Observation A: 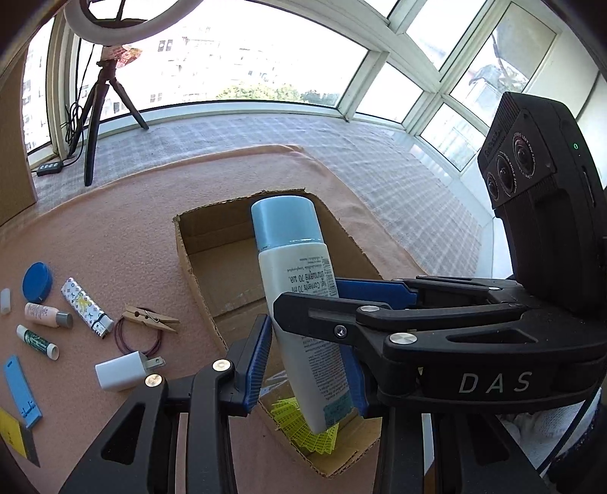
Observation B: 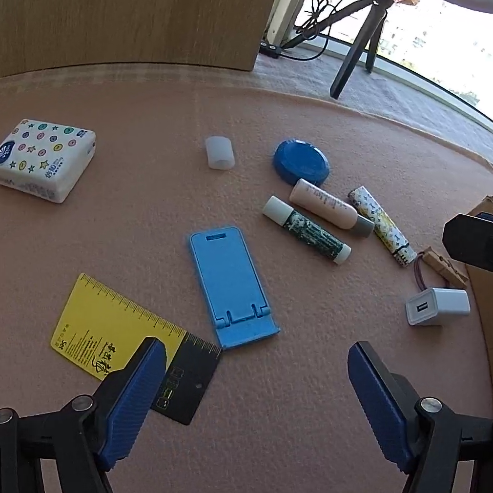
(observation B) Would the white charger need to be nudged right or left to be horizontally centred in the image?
left

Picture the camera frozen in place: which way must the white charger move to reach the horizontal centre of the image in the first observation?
right

